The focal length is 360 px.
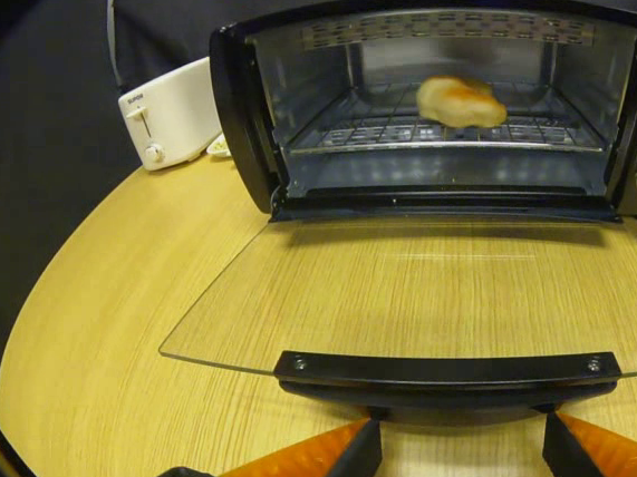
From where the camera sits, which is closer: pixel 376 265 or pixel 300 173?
pixel 376 265

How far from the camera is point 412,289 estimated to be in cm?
20.8

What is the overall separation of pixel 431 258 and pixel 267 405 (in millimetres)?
147

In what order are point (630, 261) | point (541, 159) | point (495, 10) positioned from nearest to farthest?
point (495, 10)
point (630, 261)
point (541, 159)

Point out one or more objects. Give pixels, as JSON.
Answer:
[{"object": "black electric oven", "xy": [474, 106]}, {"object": "round wooden table", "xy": [96, 352]}, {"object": "white toaster", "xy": [167, 115]}]

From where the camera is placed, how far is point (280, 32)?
19.8 cm

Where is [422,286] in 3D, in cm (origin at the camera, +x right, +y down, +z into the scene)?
(6.2, 3.3, 20.7)

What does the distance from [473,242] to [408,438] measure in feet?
0.501

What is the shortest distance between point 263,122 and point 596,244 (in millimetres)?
256

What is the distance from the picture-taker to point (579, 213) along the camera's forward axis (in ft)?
0.606

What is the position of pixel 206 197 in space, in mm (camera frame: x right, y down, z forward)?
(-131, -52, 393)

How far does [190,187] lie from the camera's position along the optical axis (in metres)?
0.433

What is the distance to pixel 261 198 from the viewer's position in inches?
10.85

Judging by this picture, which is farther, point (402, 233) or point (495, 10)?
point (402, 233)

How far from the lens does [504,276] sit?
193mm

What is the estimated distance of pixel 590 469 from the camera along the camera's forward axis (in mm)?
61

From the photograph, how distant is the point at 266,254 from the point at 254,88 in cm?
13.7

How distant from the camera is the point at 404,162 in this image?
0.265 m
